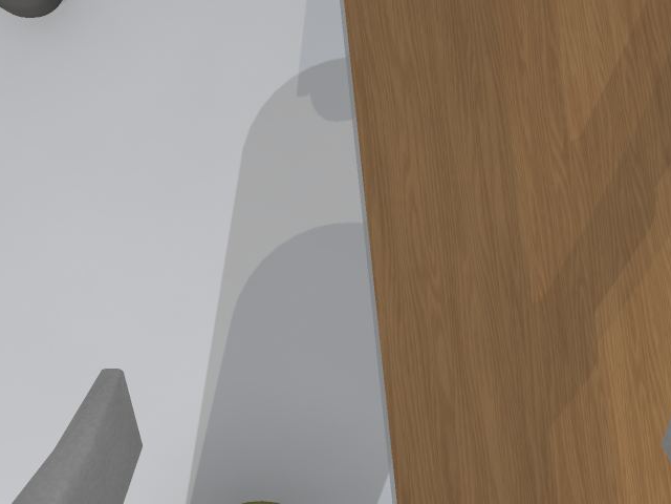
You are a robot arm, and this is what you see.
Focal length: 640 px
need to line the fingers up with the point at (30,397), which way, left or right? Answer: Left
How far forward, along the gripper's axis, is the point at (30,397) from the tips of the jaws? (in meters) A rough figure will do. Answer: Around 0.07 meters
